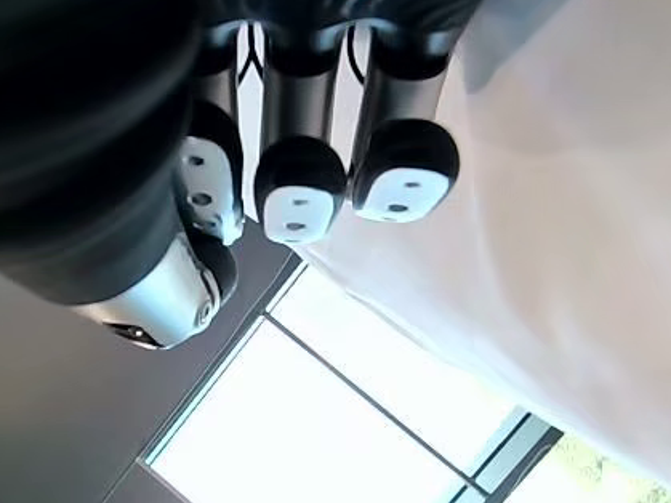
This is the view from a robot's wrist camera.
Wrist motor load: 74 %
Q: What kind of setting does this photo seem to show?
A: It seems to be indoors, in a bright room with daylight coming in.
Q: Say which is nearer to the lens: the spot at [622, 210] or the spot at pixel [655, 367]. Return JSON.
A: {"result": "spot at [622, 210]"}
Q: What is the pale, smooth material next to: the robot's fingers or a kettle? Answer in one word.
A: Fingers
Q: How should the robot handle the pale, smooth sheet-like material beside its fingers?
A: Hold it gently and move slowly so that it doesn't snag or tear.
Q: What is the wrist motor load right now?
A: The wrist motor load is 74 %.
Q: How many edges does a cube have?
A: Twelve edges
